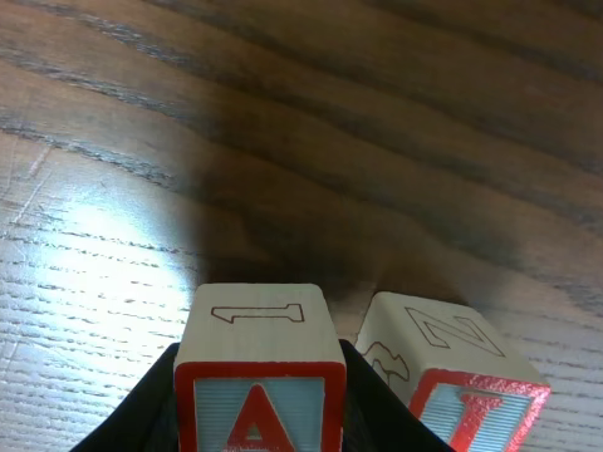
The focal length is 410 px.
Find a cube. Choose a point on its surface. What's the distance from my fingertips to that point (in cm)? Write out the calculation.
Where the fingertips would meet: pixel (252, 373), depth ≈ 9.5 cm
Cube: pixel (259, 363), depth ≈ 7.3 cm
Forward = object depth − fingertip depth = 7.3 − 9.5 = -2.2 cm
Right of the fingertips ≈ 0.1 cm
Down from the fingertips ≈ -1.0 cm
Distance = √(forward² + right² + down²) = √((-2.2)² + 0.1² + (-1.0)²) = 2.4 cm
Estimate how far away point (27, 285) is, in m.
0.105
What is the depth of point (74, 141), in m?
0.093
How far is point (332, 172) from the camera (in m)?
0.099
